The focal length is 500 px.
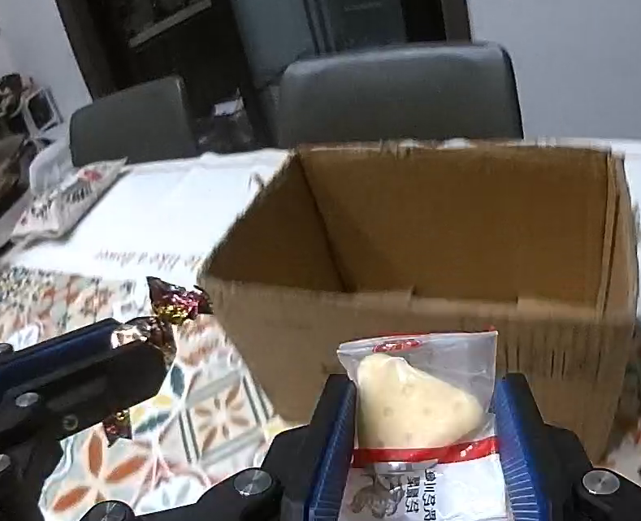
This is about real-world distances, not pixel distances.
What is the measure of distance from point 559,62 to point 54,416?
1.38 meters

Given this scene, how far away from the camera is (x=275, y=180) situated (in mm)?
347

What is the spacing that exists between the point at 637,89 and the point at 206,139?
6.141 feet

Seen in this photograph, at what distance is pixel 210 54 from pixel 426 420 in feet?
8.86

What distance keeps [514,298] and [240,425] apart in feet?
0.79

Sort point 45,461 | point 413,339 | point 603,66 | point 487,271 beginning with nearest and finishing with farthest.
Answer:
point 45,461 < point 413,339 < point 487,271 < point 603,66

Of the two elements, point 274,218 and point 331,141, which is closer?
point 274,218

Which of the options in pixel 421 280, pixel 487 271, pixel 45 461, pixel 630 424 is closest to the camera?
pixel 45 461

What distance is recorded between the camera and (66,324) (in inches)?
22.51

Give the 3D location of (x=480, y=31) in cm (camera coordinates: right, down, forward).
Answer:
(40.7, -62.0, 119.6)

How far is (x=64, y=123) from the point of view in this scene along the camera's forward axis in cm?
206.8

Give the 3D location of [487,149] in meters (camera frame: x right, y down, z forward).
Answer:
(0.105, -0.072, 0.304)

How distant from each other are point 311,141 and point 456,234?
44.8cm

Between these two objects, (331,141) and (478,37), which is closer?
(331,141)

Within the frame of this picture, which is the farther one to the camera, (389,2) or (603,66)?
(389,2)

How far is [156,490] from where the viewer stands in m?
0.36

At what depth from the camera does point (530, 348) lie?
0.660 feet

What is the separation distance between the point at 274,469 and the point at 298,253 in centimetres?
29.9

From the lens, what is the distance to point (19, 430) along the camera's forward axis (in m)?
0.10

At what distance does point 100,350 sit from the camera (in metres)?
0.14

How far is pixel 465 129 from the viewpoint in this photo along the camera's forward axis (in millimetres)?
644

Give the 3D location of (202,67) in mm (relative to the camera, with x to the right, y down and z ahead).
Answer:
(-650, -991, 2445)

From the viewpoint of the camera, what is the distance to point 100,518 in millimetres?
71
